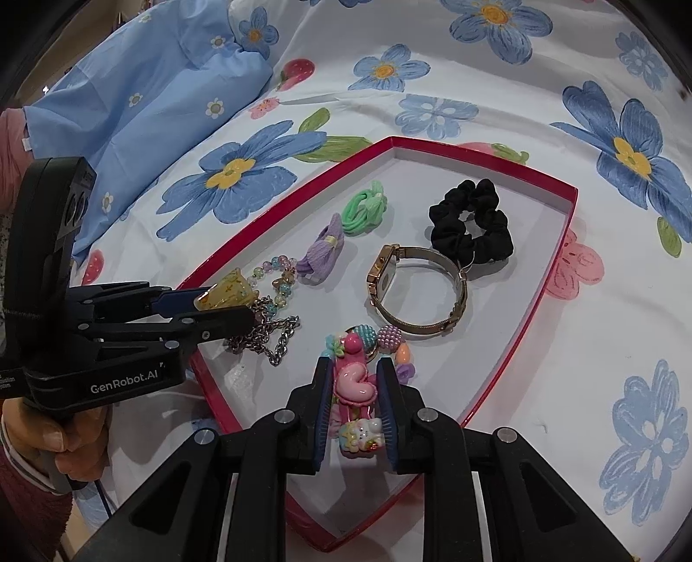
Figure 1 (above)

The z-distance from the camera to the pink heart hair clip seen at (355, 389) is 4.6 inches.
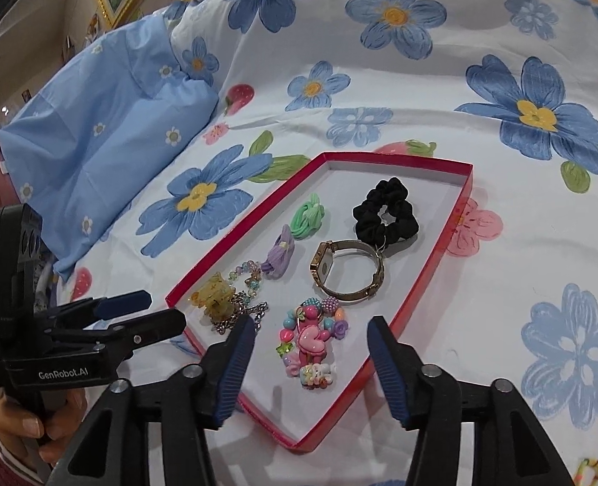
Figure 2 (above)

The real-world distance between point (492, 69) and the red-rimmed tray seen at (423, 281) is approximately 16.7 inches.
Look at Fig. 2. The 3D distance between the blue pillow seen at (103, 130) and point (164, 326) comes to 31.1 inches.
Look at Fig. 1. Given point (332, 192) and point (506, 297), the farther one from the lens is point (332, 192).
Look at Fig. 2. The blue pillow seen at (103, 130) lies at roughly 23.0 inches from the camera.
